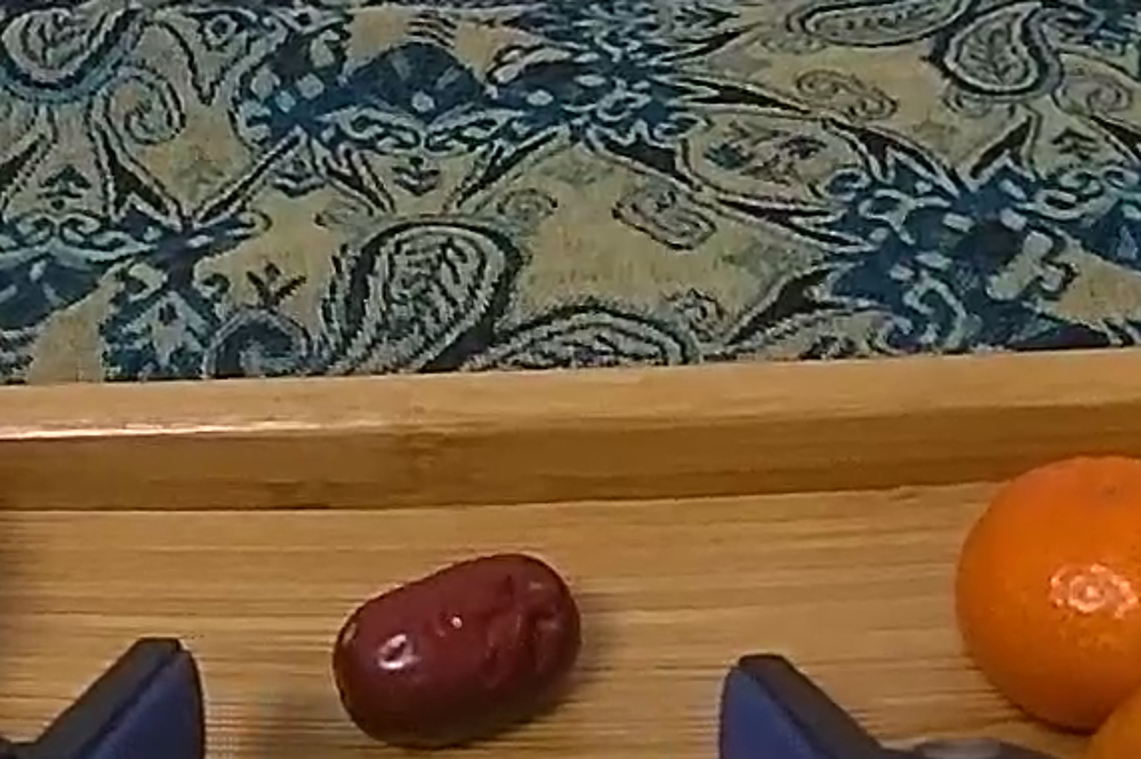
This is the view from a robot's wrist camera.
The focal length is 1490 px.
Input: Along its longest axis, how long is the date?
Output: approximately 3 cm
Input: need width of the date
Output: approximately 2 cm
Input: Can you estimate how far the date at (466, 650) is from the orange fruit at (1100, 578)?
Output: approximately 8 cm
